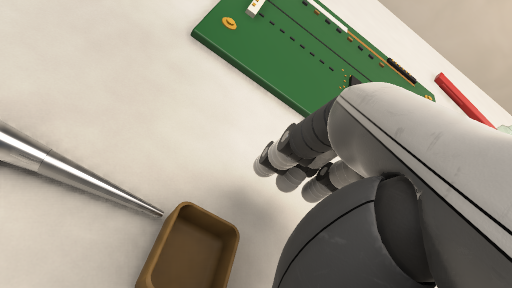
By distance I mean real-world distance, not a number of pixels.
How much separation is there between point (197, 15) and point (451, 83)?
716 millimetres

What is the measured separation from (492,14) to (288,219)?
1928 millimetres

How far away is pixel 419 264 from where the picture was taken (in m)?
0.092

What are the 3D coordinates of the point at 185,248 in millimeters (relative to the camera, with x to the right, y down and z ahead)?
(-55, 81, 263)

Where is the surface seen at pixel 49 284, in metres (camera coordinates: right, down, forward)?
(-0.126, 0.086, 0.207)

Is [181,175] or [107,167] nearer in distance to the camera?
[107,167]

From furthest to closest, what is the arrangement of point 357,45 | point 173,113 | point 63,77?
point 357,45 > point 173,113 > point 63,77

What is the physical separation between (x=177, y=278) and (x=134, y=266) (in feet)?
0.104

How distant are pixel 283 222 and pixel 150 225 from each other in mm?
132

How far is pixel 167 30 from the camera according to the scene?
0.400 meters

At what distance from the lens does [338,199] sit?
0.108 metres

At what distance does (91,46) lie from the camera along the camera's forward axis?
325 mm

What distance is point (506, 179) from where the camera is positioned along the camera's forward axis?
76 mm

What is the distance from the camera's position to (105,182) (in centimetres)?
24.6

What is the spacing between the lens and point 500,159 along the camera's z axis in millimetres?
80

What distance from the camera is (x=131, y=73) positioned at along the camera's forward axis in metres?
0.334

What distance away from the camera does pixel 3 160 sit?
22.1 cm

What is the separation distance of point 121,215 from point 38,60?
15.3 centimetres

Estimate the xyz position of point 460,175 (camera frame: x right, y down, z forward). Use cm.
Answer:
(5.1, 0.8, 8.5)

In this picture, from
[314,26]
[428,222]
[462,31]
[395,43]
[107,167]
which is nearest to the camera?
[428,222]

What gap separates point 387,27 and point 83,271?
907 mm

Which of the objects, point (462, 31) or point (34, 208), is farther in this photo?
point (462, 31)

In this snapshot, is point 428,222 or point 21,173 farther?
point 21,173
